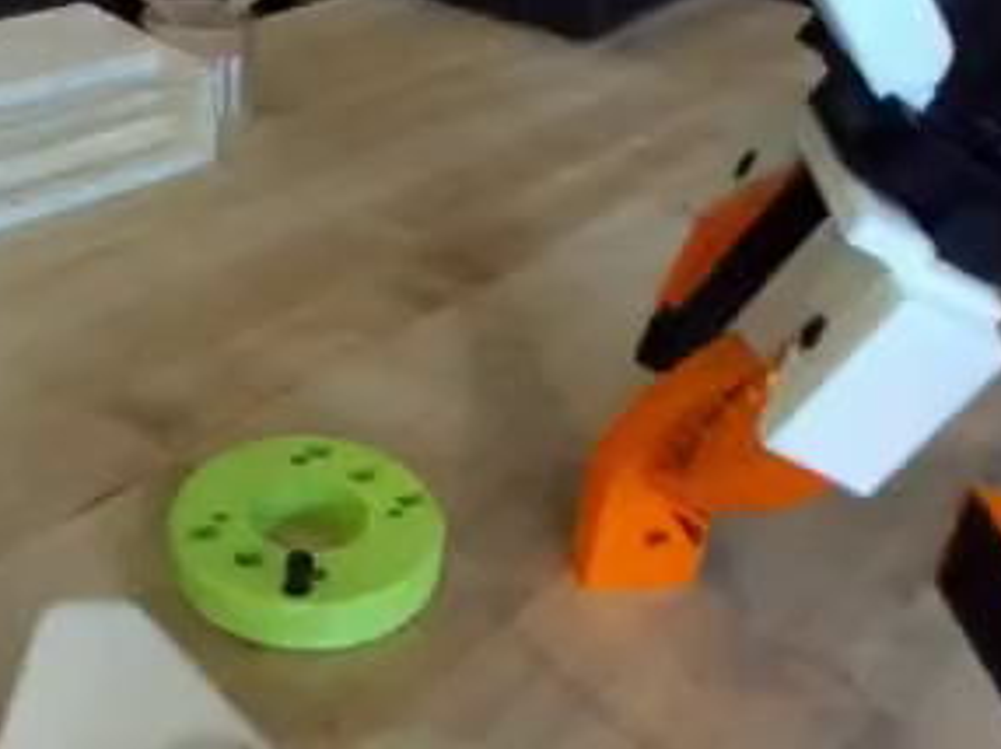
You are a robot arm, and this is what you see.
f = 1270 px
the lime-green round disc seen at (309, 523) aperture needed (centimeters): 9
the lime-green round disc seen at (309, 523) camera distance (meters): 0.43
